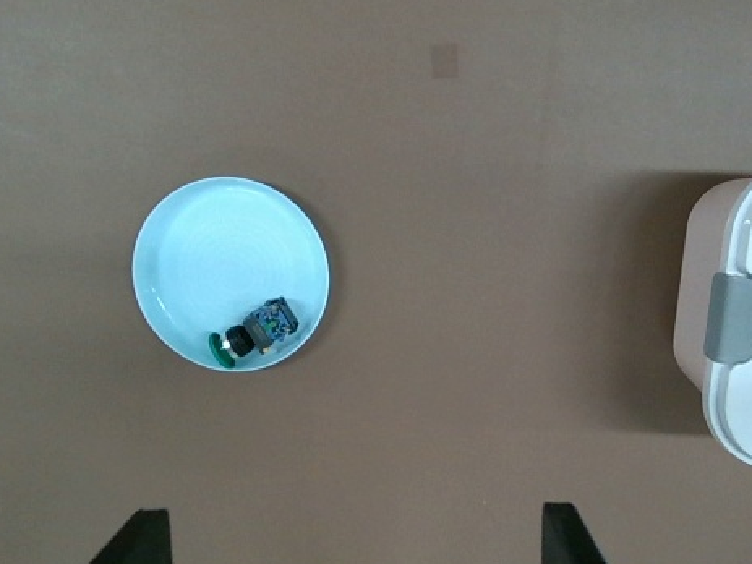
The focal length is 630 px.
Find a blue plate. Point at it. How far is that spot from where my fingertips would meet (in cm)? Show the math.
Where the fingertips would meet: pixel (361, 518), depth ≈ 16.4 cm
Blue plate: pixel (227, 245), depth ≈ 59.5 cm
Forward = object depth - fingertip depth = 59.5 - 16.4 = 43.1 cm
Right of the fingertips ≈ -15.3 cm
Down from the fingertips ≈ -9.6 cm
Distance = sqrt(forward^2 + right^2 + down^2) = sqrt(43.1^2 + (-15.3)^2 + (-9.6)^2) = 46.7 cm
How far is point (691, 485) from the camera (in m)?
0.63
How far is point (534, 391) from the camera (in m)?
0.62
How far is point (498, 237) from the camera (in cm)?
59.1
